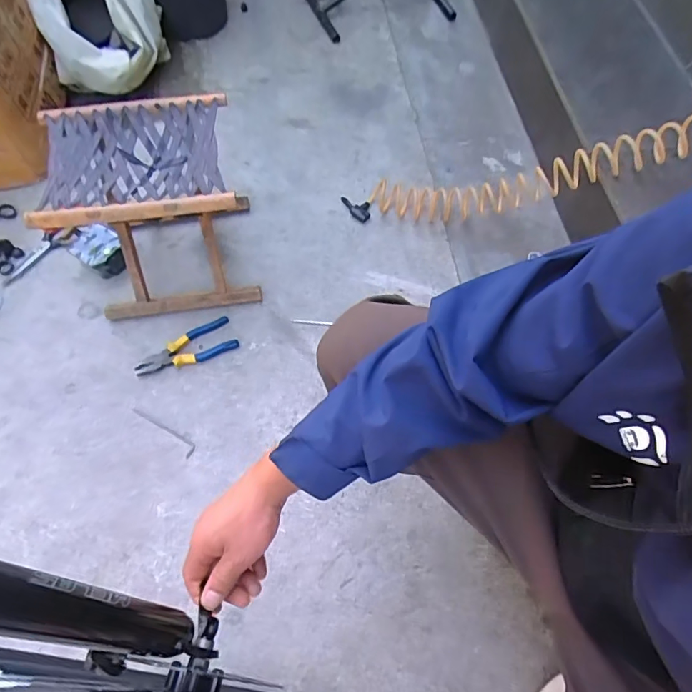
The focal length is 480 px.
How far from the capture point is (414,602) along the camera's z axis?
0.740m

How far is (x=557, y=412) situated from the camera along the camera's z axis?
13.56 inches

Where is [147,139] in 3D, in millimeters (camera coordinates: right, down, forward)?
(-324, -337, 785)

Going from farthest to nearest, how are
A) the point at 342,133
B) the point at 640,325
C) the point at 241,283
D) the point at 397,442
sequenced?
the point at 342,133 → the point at 241,283 → the point at 397,442 → the point at 640,325

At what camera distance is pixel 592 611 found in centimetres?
39.8

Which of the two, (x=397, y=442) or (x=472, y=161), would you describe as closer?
(x=397, y=442)

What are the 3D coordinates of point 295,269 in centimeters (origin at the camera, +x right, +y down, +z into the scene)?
(-10.4, -15.8, 99.6)

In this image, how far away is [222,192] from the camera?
0.719 meters

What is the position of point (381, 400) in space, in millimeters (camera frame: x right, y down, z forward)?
(30, 47, 410)

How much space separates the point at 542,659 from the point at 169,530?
60.4 cm

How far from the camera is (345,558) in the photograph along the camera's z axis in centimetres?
76.4

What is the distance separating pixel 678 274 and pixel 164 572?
80.6 centimetres

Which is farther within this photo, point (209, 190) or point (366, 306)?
point (209, 190)

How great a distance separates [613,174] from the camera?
877 mm

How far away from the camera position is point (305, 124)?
3.776 ft

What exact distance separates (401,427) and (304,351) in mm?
535

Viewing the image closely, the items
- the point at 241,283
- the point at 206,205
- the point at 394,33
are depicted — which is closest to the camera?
the point at 206,205

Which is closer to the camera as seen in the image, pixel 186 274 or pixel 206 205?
pixel 206 205

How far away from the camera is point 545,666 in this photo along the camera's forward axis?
0.702 m

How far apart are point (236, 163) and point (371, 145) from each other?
316mm

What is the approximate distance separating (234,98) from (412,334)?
99.8 cm

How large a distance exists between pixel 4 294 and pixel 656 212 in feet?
3.590

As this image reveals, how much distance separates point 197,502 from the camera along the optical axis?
0.795 metres
